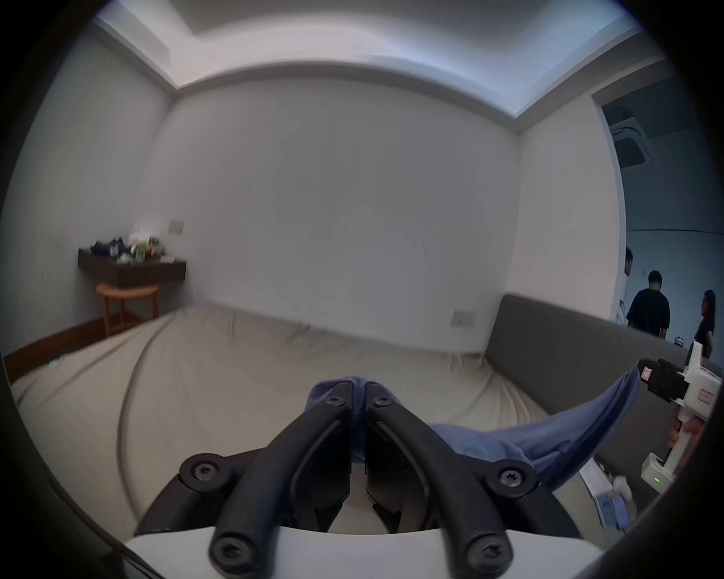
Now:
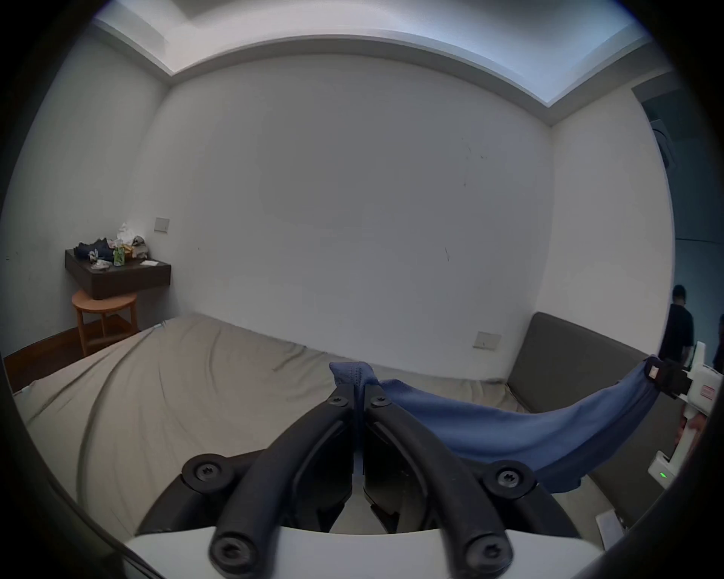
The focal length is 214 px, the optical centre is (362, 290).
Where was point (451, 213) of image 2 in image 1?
[426, 213]
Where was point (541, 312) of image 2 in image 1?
[510, 293]
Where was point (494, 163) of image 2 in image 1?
[463, 169]
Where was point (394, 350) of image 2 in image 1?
[384, 326]
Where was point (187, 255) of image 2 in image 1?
[203, 252]
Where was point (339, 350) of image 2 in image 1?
[337, 327]
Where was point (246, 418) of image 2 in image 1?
[268, 370]
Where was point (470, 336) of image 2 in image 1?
[447, 314]
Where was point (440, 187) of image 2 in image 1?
[417, 192]
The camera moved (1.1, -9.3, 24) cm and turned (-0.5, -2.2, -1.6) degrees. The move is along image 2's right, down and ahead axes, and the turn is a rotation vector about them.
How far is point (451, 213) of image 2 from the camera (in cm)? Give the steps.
Match in image 1: (426, 213)
Lens distortion: too large to triangulate
Depth by eye ~ 96.4 cm
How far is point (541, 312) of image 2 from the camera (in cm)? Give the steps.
Match in image 1: (510, 293)
Lens distortion: too large to triangulate
Depth by eye ~ 93.7 cm
